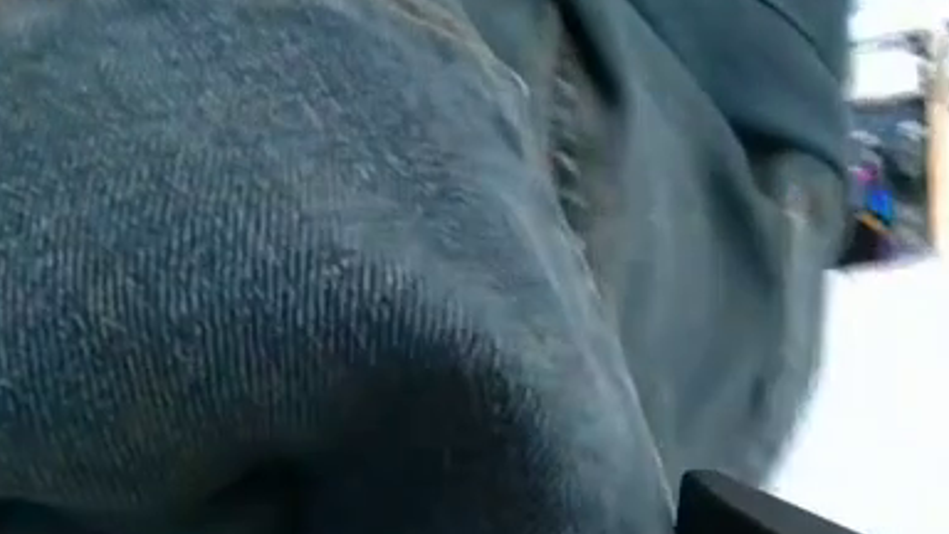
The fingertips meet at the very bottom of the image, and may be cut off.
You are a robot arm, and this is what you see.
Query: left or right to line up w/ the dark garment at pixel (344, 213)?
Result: Left.
